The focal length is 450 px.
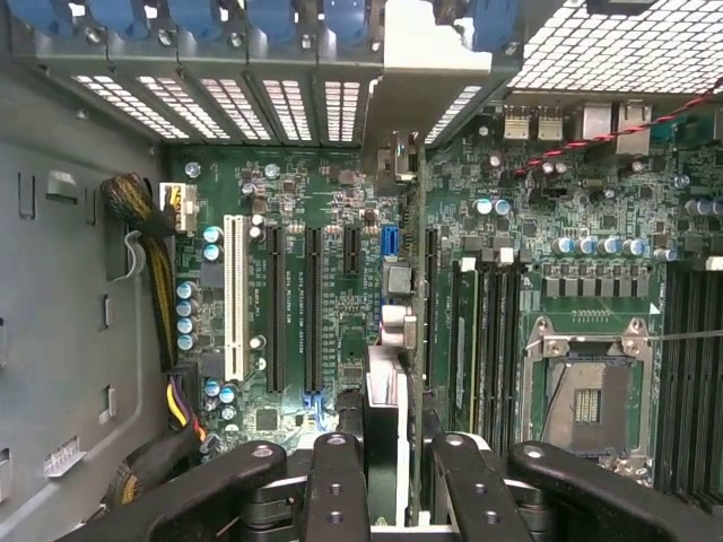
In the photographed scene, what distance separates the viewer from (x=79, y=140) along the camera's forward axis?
16.3 cm

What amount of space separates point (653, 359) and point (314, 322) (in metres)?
0.197

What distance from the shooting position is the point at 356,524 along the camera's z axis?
2.86 inches

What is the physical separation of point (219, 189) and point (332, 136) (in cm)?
6.9

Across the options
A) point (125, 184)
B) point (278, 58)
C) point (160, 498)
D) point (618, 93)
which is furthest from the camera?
point (618, 93)

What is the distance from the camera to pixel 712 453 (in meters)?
0.260

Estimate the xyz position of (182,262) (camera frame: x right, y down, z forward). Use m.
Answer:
(-0.096, -0.008, 0.239)

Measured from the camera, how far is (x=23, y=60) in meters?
0.130

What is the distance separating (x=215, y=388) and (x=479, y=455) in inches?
6.81

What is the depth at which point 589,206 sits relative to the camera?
9.78 inches

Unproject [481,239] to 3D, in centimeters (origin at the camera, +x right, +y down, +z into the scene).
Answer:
(6.6, -2.0, 24.4)

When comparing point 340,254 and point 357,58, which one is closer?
point 357,58

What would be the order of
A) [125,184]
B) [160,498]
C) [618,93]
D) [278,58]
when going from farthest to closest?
[618,93]
[125,184]
[278,58]
[160,498]

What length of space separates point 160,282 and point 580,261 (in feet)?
0.744

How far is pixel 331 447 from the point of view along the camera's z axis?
0.344ft

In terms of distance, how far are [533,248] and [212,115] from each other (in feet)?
0.586

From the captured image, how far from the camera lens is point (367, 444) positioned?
0.395 feet

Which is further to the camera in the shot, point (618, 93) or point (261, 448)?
point (618, 93)

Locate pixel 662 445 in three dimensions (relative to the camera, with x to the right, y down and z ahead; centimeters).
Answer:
(17.7, 9.9, 25.8)

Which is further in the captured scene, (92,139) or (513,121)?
(513,121)

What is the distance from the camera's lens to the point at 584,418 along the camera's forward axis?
25.4cm

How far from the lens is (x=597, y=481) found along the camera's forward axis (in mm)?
89

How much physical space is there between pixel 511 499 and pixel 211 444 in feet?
0.660
